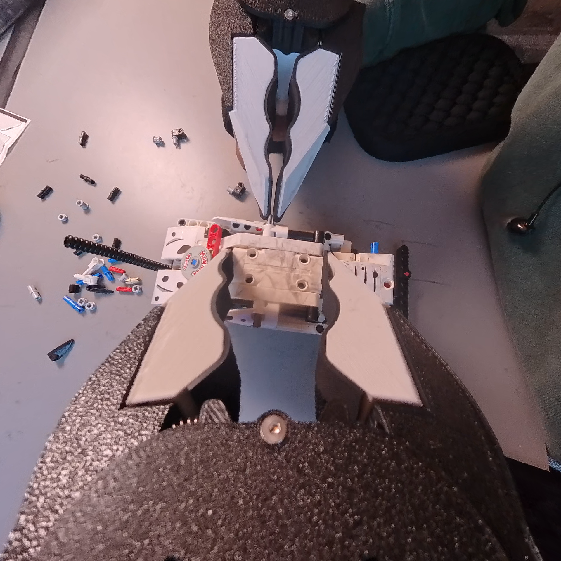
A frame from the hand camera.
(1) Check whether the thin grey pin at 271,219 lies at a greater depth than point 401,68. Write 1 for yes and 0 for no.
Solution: 0
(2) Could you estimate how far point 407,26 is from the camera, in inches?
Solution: 9.1 in
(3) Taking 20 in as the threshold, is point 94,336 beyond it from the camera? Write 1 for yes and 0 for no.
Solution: 0
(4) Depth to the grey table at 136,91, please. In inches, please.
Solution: 11.3 in
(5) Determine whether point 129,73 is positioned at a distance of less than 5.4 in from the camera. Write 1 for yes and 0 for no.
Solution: 0
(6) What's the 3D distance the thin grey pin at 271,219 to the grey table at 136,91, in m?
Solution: 0.286 m
